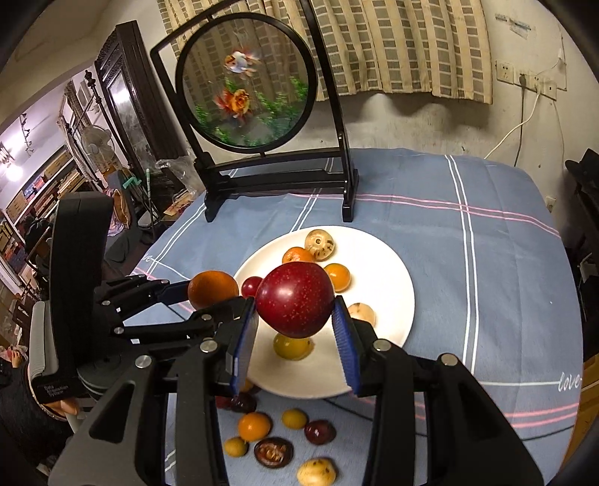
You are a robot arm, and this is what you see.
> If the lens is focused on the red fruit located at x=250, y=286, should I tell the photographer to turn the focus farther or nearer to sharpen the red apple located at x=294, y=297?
nearer
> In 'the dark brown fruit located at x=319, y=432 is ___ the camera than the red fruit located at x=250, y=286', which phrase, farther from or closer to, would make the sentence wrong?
farther from
